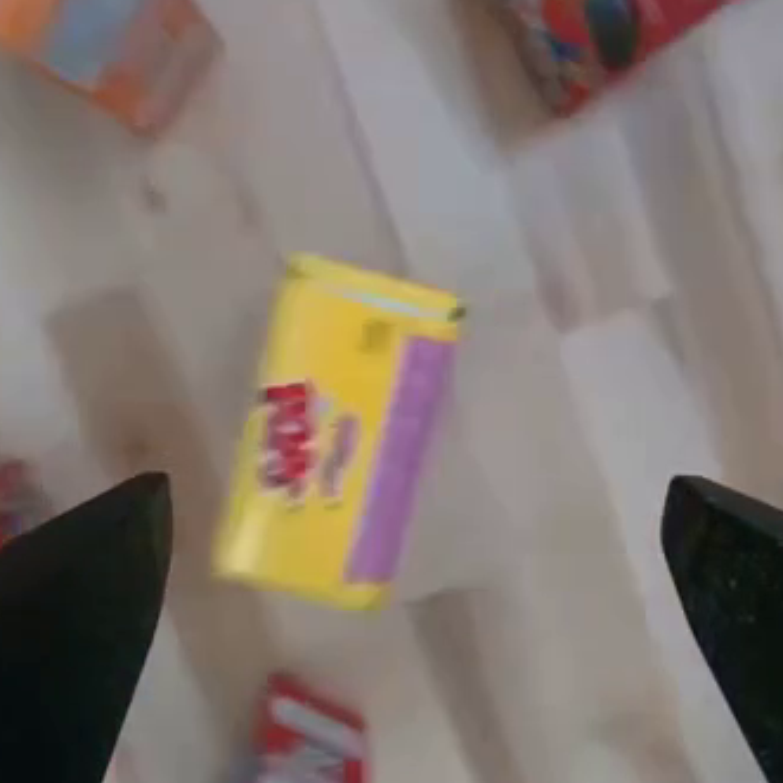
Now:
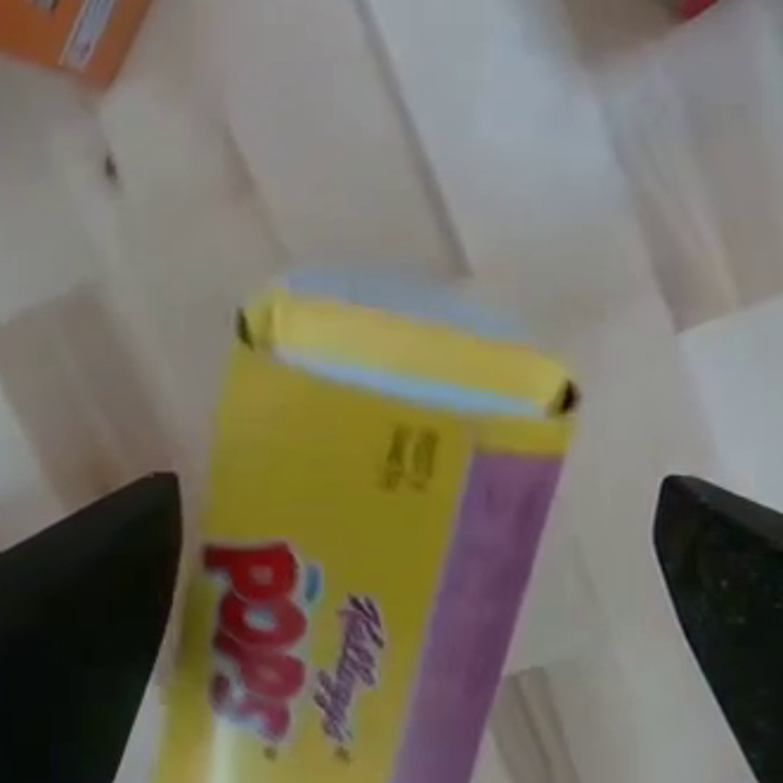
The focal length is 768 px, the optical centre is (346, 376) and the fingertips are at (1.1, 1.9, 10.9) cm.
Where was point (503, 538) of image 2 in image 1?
[423, 383]
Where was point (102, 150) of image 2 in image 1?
[148, 184]
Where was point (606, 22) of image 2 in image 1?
[509, 118]
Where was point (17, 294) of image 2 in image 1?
[75, 286]
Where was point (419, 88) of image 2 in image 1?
[381, 155]
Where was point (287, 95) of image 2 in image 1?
[287, 154]
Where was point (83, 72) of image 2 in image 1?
[146, 130]
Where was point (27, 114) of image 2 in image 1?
[95, 157]
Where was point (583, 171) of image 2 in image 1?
[492, 219]
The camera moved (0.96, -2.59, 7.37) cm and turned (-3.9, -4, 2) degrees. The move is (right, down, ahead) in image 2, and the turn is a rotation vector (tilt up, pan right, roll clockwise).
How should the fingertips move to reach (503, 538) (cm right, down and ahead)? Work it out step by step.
In image 1: (423, 383)
Lens distortion: small
With the camera's turn undone = (423, 383) rotated by (3.9, 4, -2) degrees = (477, 327)
Parallax in y = 327 − 538 = -211 px
Pixels from centre = 327 − 376 = -49 px
Depth = (focal length × move down − pixels from centre × move ahead) ÷ parallax = (768 × (-2.59) − (-49) × 7.37) ÷ (-211) = (-1989.12 − (-361.13)) ÷ (-211) = -1627.99 ÷ (-211) = 7.7 cm
Right of the camera = (x − centre x) × depth ÷ focal length = (503 − 346) × 7.7 ÷ 768 = 1.6 cm
Down from the camera = (y − centre y) × depth ÷ focal length = (538 − 376) × 7.7 ÷ 768 = 1.6 cm
Offset = (right, down, depth) − fingertips = (1.6, 1.6, 7.7) − (1.1, 1.9, 10.9) = (0.5, -0.3, -3.2) cm
Would closing now pinch that exact spot? maybe
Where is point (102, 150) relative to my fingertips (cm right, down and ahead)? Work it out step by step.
In image 1: (148, 184)
Lens distortion: small
With the camera's turn undone = (148, 184) rotated by (3.9, 4, -2) degrees = (194, 137)
Parallax in x = 194 − 102 = 92 px
Pixels from centre = 194 − 346 = -152 px
Depth = (focal length × move right − pixels from centre × move ahead) ÷ parallax = (768 × 0.96 − (-152) × 7.37) ÷ 92 = (737.28 − (-1120.24)) ÷ 92 = 1857.52 ÷ 92 = 20.2 cm
Right of the camera = (x − centre x) × depth ÷ focal length = (102 − 346) × 20.2 ÷ 768 = -6.4 cm
Down from the camera = (y − centre y) × depth ÷ focal length = (150 − 376) × 20.2 ÷ 768 = -5.9 cm
Offset = (right, down, depth) − fingertips = (-6.4, -5.9, 20.2) − (1.1, 1.9, 10.9) = (-7.5, -7.8, 9.3) cm
Would closing now pinch that exact spot? no
